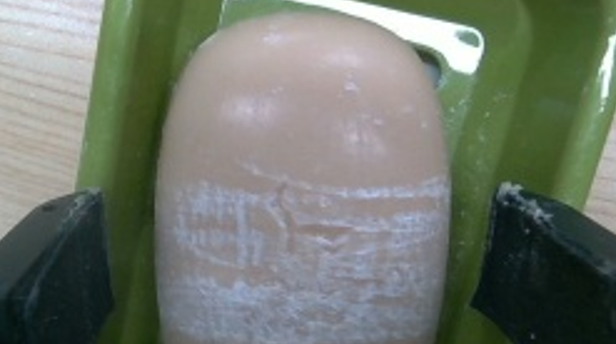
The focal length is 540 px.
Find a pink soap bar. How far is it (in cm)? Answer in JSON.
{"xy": [305, 233], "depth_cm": 8.1}
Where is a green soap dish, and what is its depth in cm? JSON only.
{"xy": [562, 21], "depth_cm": 10.6}
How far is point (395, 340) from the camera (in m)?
0.085
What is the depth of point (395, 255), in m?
0.082
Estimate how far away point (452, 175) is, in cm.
11.5
